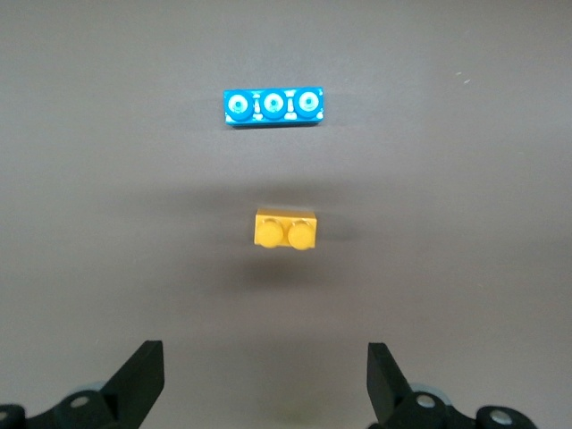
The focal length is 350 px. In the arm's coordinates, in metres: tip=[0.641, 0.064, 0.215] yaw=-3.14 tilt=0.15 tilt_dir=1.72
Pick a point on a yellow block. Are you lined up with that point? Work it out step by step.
Yellow block: pixel (286, 230)
Where the gripper would land: (273, 239)
Offset right in the picture ~ 0.012 m
Offset up in the picture ~ 0.006 m
Picture right, in the arm's axes = (cos(yaw), sin(yaw)) = (cos(-3.14), sin(-3.14)) = (-1.000, -0.002)
Picture up, in the arm's axes = (-sin(yaw), cos(yaw)) = (0.002, -1.000)
Move = offset right * picture right + offset up * picture up = 0.012 * (-1.000, -0.002) + 0.006 * (0.002, -1.000) = (-0.012, -0.006) m
New position = tip + move = (0.641, 0.064) + (-0.012, -0.006) = (0.629, 0.058) m
Length of the move = sqrt((-0.012)**2 + (-0.006)**2) = 0.013 m
Lined up (within 0.02 m)? 0.013 < 0.02, so yes
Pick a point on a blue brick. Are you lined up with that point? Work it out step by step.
Blue brick: pixel (273, 108)
Where the gripper would land: (273, 239)
Offset right in the picture ~ 0.002 m
Offset up in the picture ~ 0.123 m
Picture right, in the arm's axes = (cos(yaw), sin(yaw)) = (cos(-3.14), sin(-3.14)) = (-1.000, -0.002)
Picture up, in the arm's axes = (-sin(yaw), cos(yaw)) = (0.002, -1.000)
Move = offset right * picture right + offset up * picture up = 0.002 * (-1.000, -0.002) + 0.123 * (0.002, -1.000) = (-0.002, -0.123) m
New position = tip + move = (0.641, 0.064) + (-0.002, -0.123) = (0.639, -0.059) m
Length of the move = sqrt((-0.002)**2 + (-0.123)**2) = 0.123 m
Lined up (within 0.02 m)? 0.123 >= 0.02, so no
